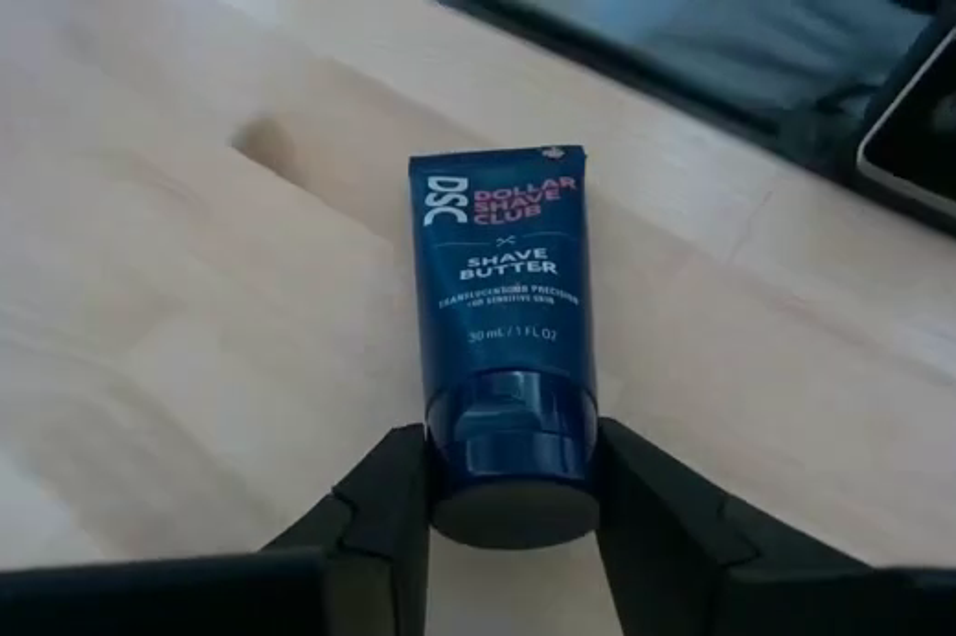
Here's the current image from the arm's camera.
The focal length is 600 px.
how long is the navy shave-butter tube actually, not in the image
3.2in
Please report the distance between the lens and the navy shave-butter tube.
4.7in
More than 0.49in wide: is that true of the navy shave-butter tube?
Yes
